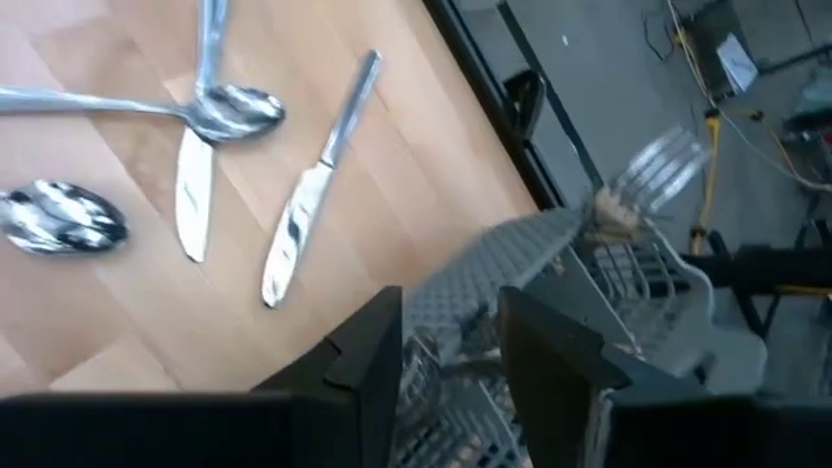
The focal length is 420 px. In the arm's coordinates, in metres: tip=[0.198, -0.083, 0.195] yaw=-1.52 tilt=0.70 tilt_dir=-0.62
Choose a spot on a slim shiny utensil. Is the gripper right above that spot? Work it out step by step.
Slim shiny utensil: at (295, 222)
Where the gripper would land: (290, 301)
Gap right in the image ~ 0.001 m
Gap up in the image ~ 0.055 m
Image right, in the arm's axes = (cos(yaw), sin(yaw)) = (cos(-1.52), sin(-1.52)) = (0.051, -0.999)
Image up, in the arm's axes = (-sin(yaw), cos(yaw)) = (0.999, 0.051)
Move = gap right * image right + gap up * image up = 0.001 * (0.051, -0.999) + 0.055 * (0.999, 0.051) = (0.055, 0.002) m
New position = tip + move = (0.198, -0.083) + (0.055, 0.002) = (0.253, -0.081) m
Length of the move = sqrt(0.055**2 + 0.002**2) = 0.055 m
Lined up (within 0.02 m)? 0.055 >= 0.02, so no
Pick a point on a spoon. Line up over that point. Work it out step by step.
Spoon: at (59, 220)
Where the gripper would land: (290, 301)
Gap right in the image ~ -0.125 m
Gap up in the image ~ 0.041 m
Image right, in the arm's axes = (cos(yaw), sin(yaw)) = (cos(-1.52), sin(-1.52)) = (0.051, -0.999)
Image up, in the arm's axes = (-sin(yaw), cos(yaw)) = (0.999, 0.051)
Move = gap right * image right + gap up * image up = -0.125 * (0.051, -0.999) + 0.041 * (0.999, 0.051) = (0.035, 0.127) m
New position = tip + move = (0.198, -0.083) + (0.035, 0.127) = (0.233, 0.044) m
Length of the move = sqrt(0.035**2 + 0.127**2) = 0.132 m
Lined up before the move (within 0.02 m)? 0.132 >= 0.02, so no
